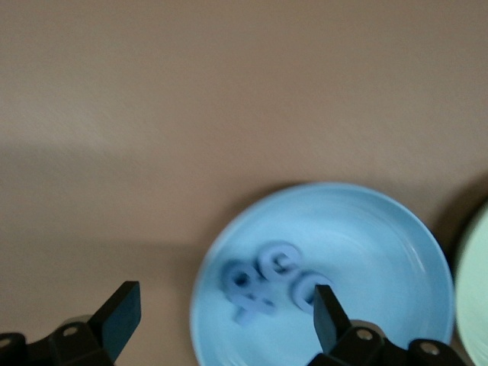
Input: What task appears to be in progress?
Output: The gripper appears to be picking up small pieces from a plate or placing them on it.
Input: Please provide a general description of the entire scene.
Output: A round blue plate holding several small blue pieces, some shaped like letters or symbols, rests on a plain beige-brown surface. Part of a pale green round object is visible at the right edge. Two dark gripper fingers extend into the lower part of the view.
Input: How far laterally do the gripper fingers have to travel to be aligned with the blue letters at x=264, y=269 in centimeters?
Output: 2.4 to the right
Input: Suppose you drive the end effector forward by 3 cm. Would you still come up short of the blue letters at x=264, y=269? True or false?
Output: true
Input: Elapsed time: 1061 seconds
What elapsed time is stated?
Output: The stated elapsed time is 1061 seconds.
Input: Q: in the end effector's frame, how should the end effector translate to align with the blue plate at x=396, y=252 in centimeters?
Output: 12.9 to the right / 0.4 up
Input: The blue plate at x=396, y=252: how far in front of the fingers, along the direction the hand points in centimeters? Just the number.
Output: 6.8
